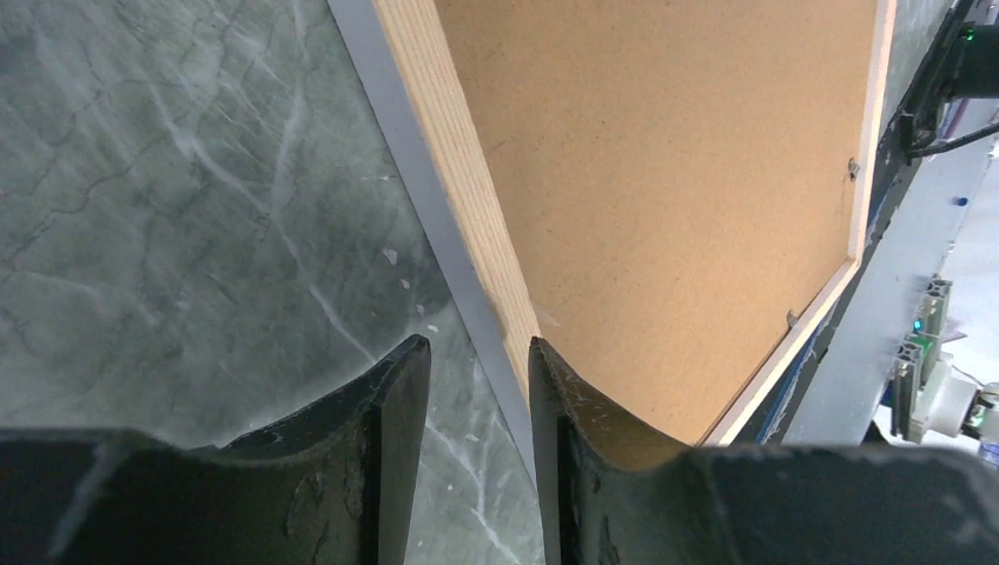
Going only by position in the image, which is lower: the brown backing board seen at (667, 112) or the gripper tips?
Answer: The gripper tips
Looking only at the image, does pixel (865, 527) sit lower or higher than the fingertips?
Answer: Lower
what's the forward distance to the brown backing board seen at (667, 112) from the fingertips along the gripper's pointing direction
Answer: About 9.9 centimeters
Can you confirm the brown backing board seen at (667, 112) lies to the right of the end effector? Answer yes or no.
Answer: Yes
